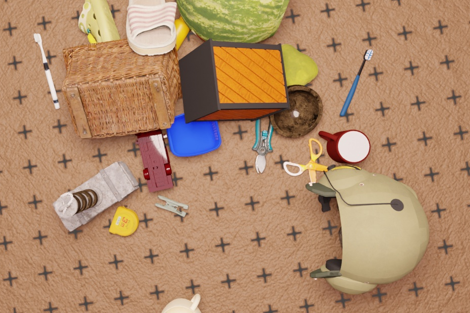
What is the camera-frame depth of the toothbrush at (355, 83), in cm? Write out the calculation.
Edge pixels: (370, 49), (341, 116)
Actual size across the view ≈ 16.9 cm
Size in pixels = √((370 − 341)² + (116 − 49)²) = 73 px
Focal length ≈ 460 px
Distance from the camera = focal length × actual size ÷ size in pixels = 460 × 16.9 ÷ 73 = 106.5 cm
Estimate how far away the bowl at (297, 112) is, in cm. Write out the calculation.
Edge pixels: (312, 89), (283, 136)
Actual size across the view ≈ 12.6 cm
Size in pixels = √((312 − 283)² + (136 − 89)²) = 55 px
Distance from the camera = focal length × actual size ÷ size in pixels = 460 × 12.6 ÷ 55 = 105.4 cm
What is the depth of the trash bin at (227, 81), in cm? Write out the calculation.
Edge pixels: (180, 81), (285, 81)
Actual size across the view ≈ 22.1 cm
Size in pixels = 285 − 180 = 105 px
Distance from the camera = focal length × actual size ÷ size in pixels = 460 × 22.1 ÷ 105 = 96.8 cm
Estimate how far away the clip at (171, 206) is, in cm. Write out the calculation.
Edge pixels: (155, 203), (186, 214)
Actual size across the view ≈ 7.5 cm
Size in pixels = √((186 − 155)² + (214 − 203)²) = 33 px
Distance from the camera = focal length × actual size ÷ size in pixels = 460 × 7.5 ÷ 33 = 104.5 cm
